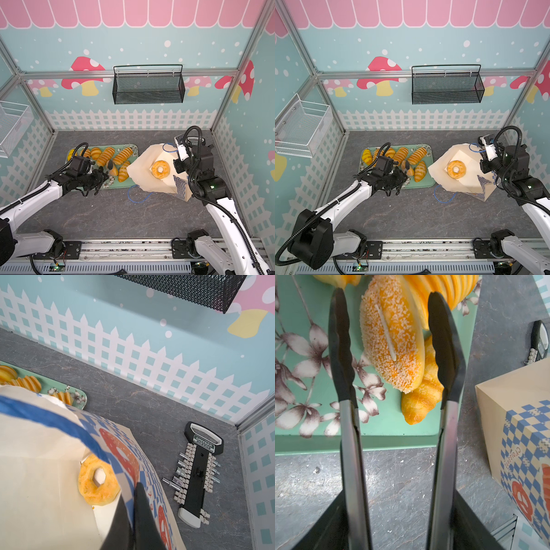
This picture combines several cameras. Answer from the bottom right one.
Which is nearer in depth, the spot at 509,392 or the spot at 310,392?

The spot at 310,392.

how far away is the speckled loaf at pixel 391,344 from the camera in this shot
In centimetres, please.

13.4 cm.

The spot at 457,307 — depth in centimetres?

26.1 cm.

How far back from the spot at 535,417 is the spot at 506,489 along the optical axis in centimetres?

13.4 cm.

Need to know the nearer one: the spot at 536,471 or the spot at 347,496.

The spot at 347,496.

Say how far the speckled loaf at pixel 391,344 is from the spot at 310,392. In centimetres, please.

8.9 cm.

